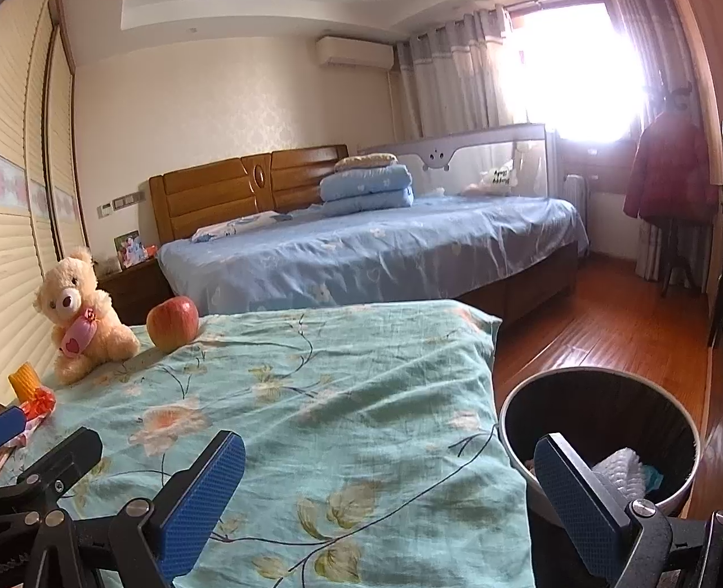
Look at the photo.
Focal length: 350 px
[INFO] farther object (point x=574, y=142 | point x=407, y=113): point x=407, y=113
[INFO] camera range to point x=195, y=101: 2.25 m
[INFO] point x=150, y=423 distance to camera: 0.31 m
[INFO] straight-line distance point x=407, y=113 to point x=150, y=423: 3.55 m
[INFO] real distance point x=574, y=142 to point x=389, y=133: 1.88 m
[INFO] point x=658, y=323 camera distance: 1.20 m
